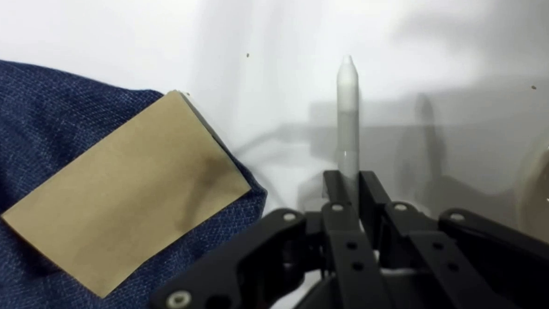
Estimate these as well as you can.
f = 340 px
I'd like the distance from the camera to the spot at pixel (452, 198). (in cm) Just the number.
26.3
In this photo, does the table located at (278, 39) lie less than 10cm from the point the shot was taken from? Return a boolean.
false
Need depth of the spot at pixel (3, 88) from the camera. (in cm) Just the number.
32.0
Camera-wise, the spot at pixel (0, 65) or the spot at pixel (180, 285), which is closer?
spot at pixel (180, 285)
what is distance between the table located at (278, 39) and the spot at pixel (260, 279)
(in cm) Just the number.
20.4
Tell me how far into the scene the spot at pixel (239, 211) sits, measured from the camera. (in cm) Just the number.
30.6
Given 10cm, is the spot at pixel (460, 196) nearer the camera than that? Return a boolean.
false
